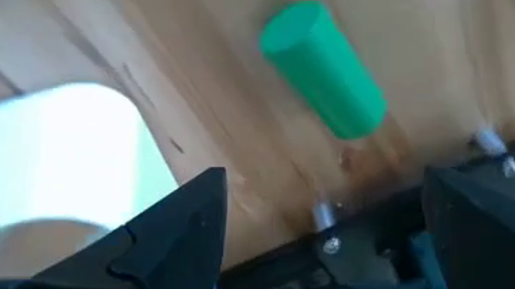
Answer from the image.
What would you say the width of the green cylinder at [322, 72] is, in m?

roughly 0.030 m

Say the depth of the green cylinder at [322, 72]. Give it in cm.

Maybe 18.8 cm.

